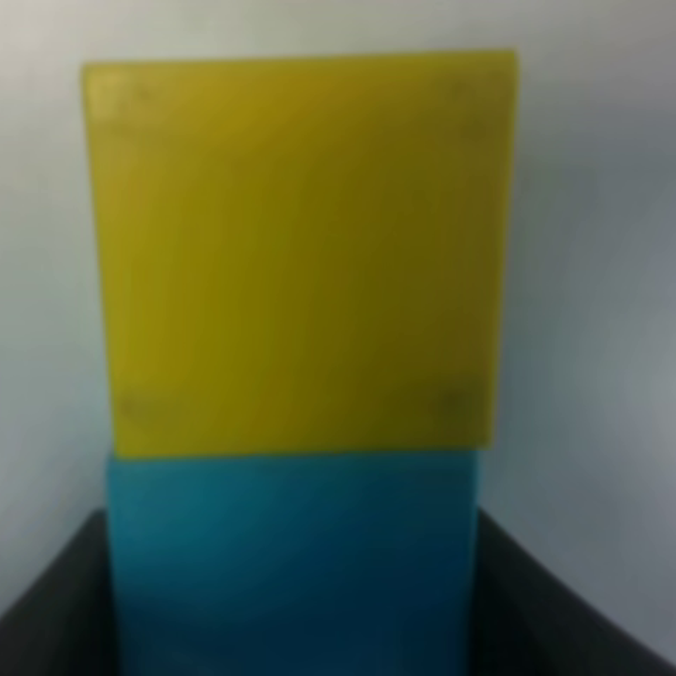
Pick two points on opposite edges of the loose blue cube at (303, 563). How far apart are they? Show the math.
Real span ≈ 4.3 cm
Endpoints: (111, 563), (473, 563)
Apparent span = 473 - 111 = 362 px
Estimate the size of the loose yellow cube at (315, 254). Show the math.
Real span ≈ 4.3 cm
Endpoints: (100, 262), (503, 248)
Apparent span = √((503 - 100)² + (262 - 248)²) = 403 px
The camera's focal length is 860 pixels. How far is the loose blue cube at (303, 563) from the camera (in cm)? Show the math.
Distance from the camera = focal length × real span / apparent span = 860 × 4.3 / 362 = 10.2 cm
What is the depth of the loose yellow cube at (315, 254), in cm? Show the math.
Distance from the camera = focal length × real span / apparent span = 860 × 4.3 / 403 = 9.2 cm
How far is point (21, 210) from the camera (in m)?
0.12
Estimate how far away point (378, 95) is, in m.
0.09
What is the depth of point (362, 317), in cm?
9.3
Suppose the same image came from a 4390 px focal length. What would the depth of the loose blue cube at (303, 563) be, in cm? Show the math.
Distance from the camera = focal length × real span / apparent span = 4390 × 4.3 / 362 = 52.1 cm
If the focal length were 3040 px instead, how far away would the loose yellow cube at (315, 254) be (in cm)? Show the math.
Distance from the camera = focal length × real span / apparent span = 3040 × 4.3 / 403 = 32.4 cm
